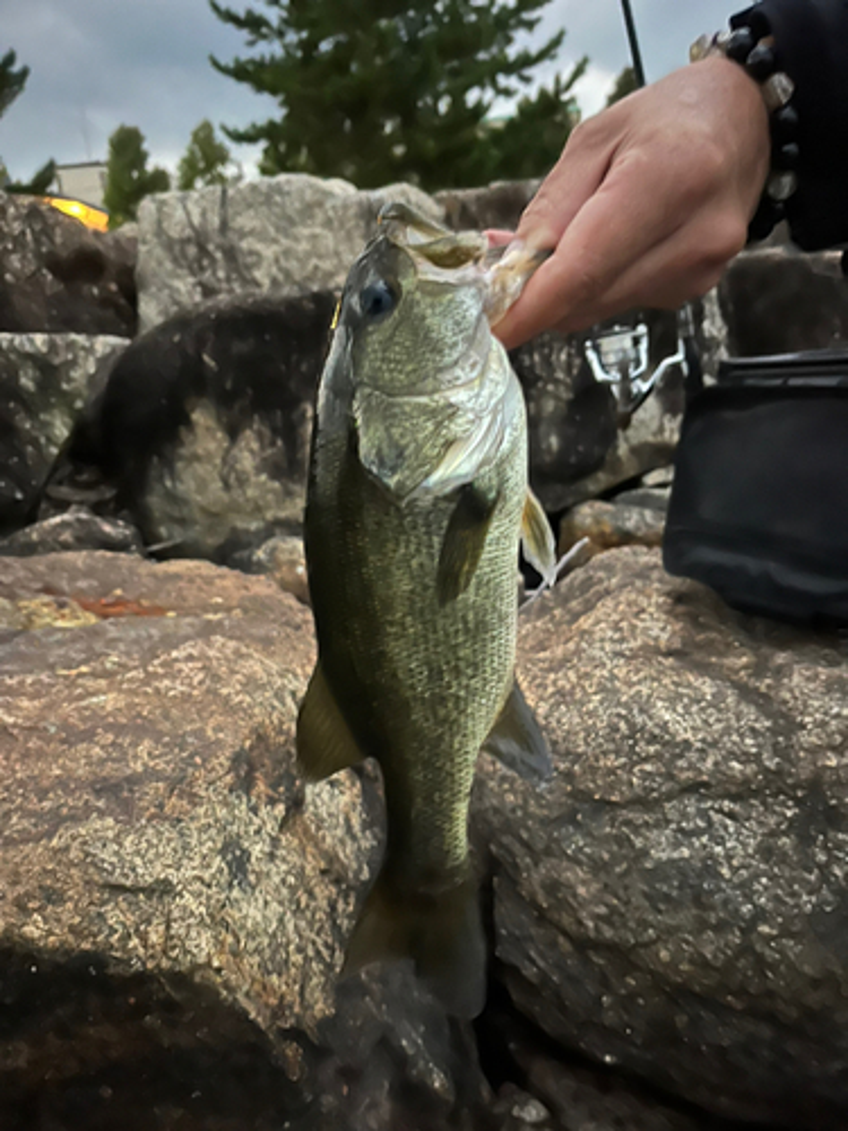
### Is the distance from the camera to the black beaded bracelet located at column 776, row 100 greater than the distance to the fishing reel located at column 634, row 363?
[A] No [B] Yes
A

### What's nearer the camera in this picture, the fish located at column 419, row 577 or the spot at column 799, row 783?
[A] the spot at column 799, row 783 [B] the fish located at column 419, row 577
B

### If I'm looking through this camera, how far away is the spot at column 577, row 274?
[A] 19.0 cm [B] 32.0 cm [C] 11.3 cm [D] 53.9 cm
B

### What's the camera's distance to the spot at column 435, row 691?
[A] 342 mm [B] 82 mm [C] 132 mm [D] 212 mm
A

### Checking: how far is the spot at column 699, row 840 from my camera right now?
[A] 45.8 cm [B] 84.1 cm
A

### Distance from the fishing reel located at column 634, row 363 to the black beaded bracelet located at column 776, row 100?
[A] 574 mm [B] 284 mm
B

